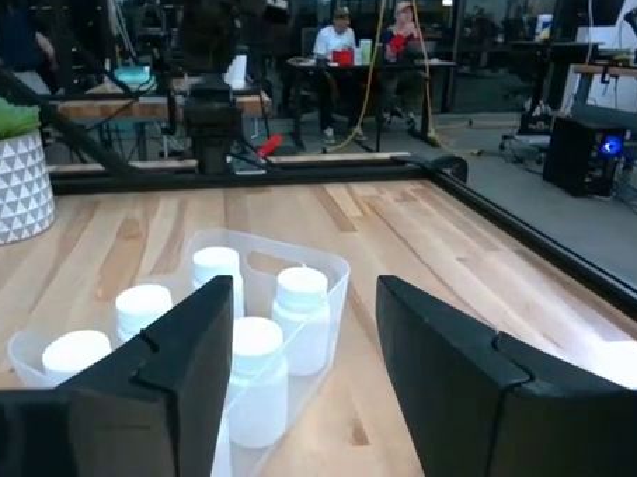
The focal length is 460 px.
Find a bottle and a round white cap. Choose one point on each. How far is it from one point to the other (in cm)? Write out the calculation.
Bottle: at (306, 343), depth ≈ 28.3 cm
Round white cap: at (256, 330), depth ≈ 26.9 cm
Difference in the image plane ≈ 3.3 cm
Depth difference = 28.3 - 26.9 = 1.4 cm
Straight-line distance = √(difference in the image plane² + depth difference²) = √(3.3² + 1.4²) = 3.6 cm
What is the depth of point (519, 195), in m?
2.981
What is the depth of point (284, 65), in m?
3.862
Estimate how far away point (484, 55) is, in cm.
419.3
